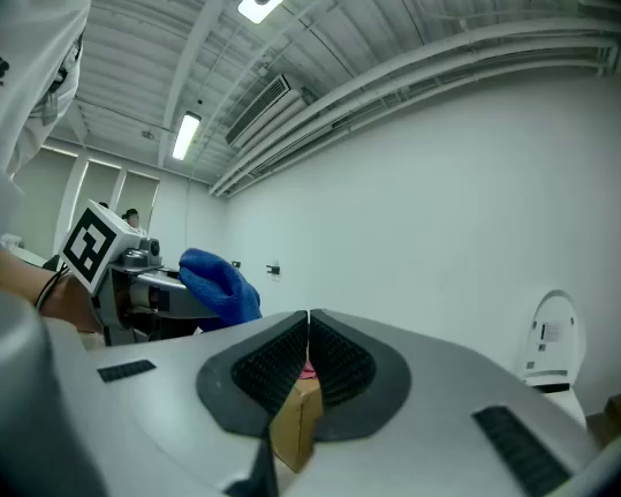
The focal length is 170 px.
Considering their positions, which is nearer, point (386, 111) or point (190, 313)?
point (190, 313)

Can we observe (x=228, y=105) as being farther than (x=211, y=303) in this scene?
Yes

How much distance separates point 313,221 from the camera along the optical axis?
1.872 m

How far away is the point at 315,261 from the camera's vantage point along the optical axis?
1799 mm

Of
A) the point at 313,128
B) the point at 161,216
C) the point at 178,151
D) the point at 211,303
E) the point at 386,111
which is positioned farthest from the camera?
the point at 161,216

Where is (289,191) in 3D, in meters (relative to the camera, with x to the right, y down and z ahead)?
(-0.277, -0.753, 2.225)

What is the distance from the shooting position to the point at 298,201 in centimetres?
207.3

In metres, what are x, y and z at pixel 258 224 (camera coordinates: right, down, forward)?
(-0.823, -0.376, 2.665)

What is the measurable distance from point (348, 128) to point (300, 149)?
785 millimetres

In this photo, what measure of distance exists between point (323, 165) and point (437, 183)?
1.234 meters

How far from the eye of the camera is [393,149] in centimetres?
130.9

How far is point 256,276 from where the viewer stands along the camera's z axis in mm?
2537

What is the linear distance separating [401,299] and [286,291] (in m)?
1.280

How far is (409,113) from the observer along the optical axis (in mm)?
1194

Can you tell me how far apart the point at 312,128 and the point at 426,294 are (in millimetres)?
1827

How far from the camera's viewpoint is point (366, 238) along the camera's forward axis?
1.442 meters

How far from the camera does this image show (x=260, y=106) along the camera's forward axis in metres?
1.425

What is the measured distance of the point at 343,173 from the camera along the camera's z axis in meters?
1.661

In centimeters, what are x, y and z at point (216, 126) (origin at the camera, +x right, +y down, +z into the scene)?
(-136.0, -171.6, 192.5)

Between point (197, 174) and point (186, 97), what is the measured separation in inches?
83.07

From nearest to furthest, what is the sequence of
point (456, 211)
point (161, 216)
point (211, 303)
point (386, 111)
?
point (211, 303)
point (456, 211)
point (386, 111)
point (161, 216)

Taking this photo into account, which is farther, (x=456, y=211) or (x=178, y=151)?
(x=178, y=151)

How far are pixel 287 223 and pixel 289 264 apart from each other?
53.0 cm
